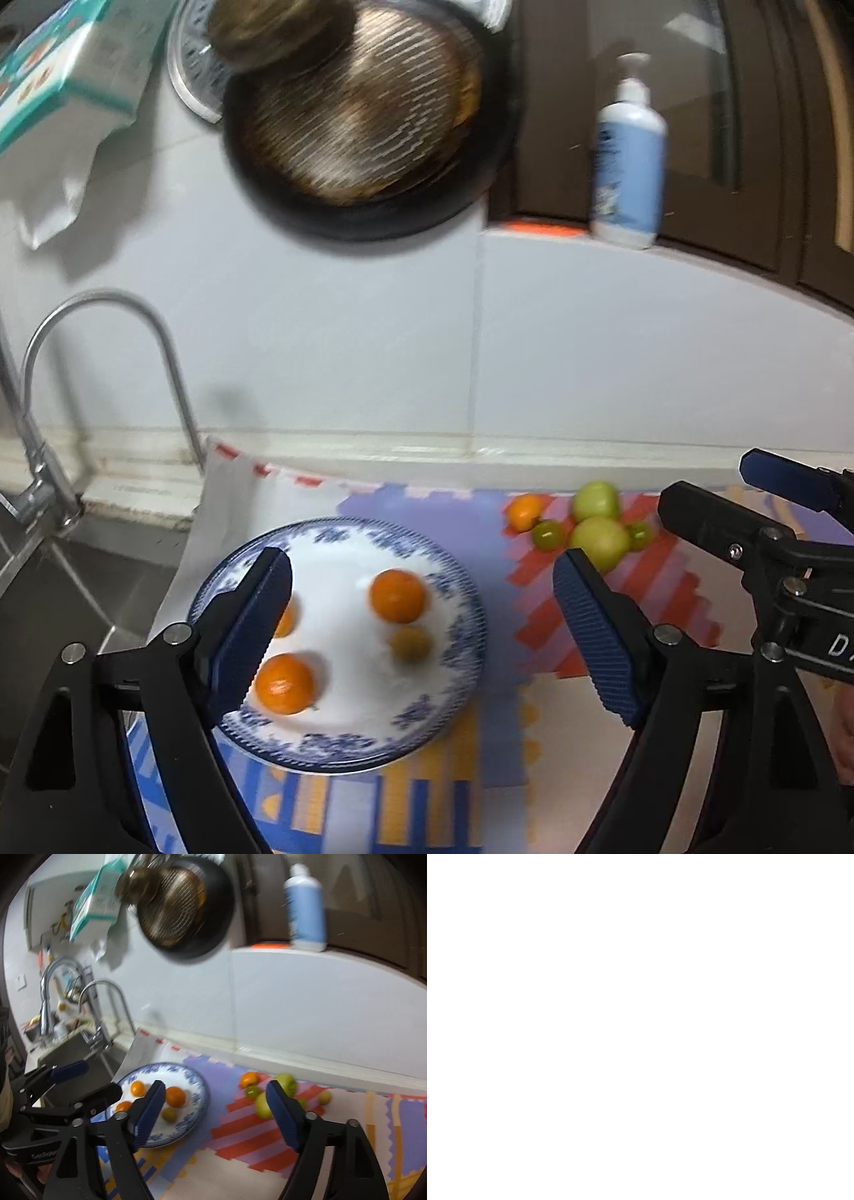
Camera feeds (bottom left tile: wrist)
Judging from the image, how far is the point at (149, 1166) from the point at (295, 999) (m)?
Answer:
0.357
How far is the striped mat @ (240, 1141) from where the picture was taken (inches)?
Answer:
8.5
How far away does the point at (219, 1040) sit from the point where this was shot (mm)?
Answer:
371
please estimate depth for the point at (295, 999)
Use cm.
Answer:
24.3
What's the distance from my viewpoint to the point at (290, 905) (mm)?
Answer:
174
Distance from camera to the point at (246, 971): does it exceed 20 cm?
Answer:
yes
